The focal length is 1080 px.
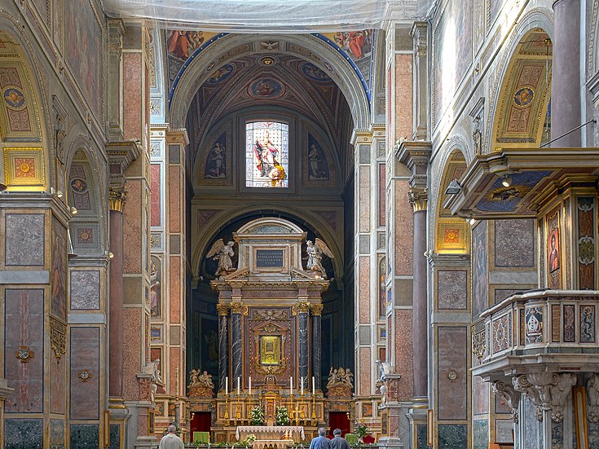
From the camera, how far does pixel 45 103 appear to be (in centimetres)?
1707

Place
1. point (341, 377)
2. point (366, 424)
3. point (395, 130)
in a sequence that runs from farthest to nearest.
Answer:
1. point (341, 377)
2. point (366, 424)
3. point (395, 130)

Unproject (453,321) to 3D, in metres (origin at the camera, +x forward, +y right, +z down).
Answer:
(22.38, 3.20, 2.02)

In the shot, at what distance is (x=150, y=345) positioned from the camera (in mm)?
32289

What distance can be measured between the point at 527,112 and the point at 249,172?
28.7 metres

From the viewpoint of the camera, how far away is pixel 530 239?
62.4 feet

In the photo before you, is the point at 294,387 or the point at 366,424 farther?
the point at 294,387

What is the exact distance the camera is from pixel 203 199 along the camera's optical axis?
1784 inches

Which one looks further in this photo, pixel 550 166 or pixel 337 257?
pixel 337 257

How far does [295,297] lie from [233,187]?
19.8 feet

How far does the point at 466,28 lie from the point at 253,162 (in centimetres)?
2574

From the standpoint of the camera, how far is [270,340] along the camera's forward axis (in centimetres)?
4233

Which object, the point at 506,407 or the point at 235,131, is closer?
the point at 506,407

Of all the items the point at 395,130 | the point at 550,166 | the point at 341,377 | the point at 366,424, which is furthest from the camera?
the point at 341,377

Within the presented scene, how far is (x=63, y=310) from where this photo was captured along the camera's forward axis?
61.5ft

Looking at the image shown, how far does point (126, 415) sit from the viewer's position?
24.0m

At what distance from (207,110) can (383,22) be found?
20268 millimetres

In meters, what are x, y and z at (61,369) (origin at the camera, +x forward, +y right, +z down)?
(18.79, -4.18, 2.55)

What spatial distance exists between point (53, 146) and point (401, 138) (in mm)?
10591

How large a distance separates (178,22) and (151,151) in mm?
11402

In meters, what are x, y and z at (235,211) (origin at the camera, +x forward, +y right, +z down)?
(45.49, -2.72, -0.55)

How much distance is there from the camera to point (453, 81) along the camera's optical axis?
22231 millimetres

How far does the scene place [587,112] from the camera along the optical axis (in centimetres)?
1288
